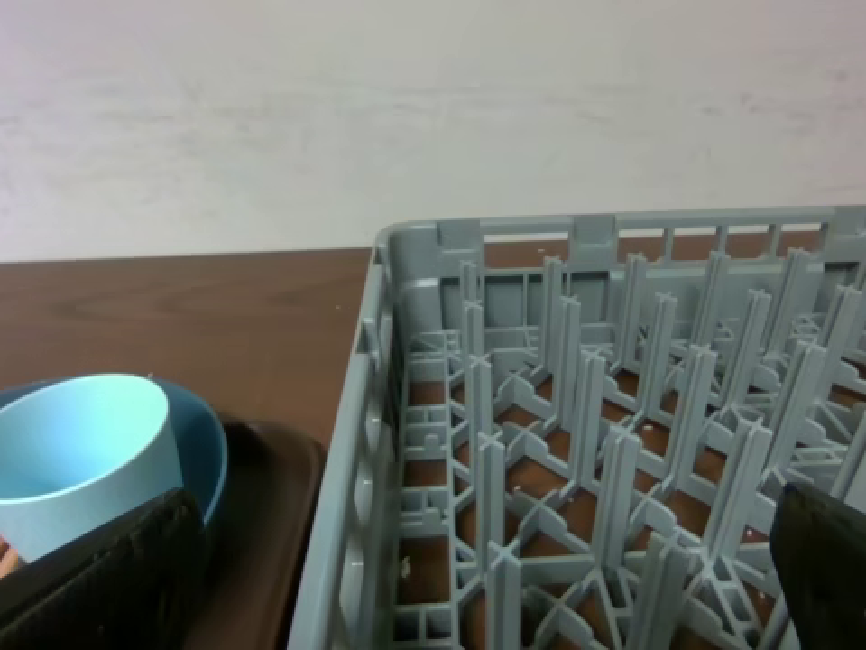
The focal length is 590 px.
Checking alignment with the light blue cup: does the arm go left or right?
left
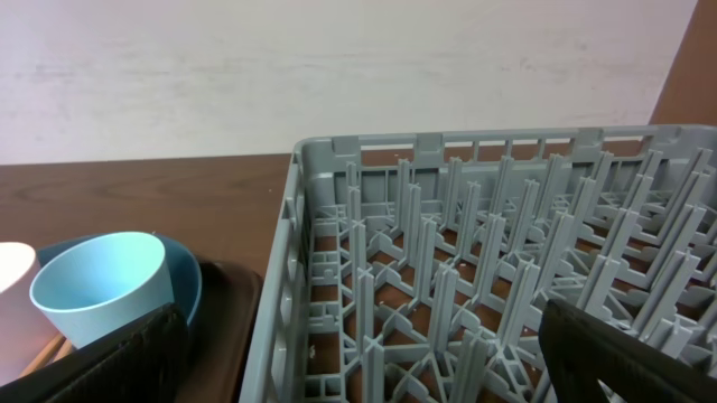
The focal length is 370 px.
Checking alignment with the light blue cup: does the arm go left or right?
left
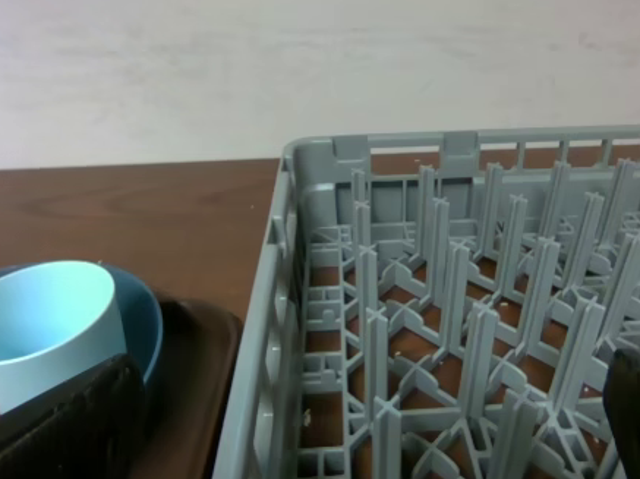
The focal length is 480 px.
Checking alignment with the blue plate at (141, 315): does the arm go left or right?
left
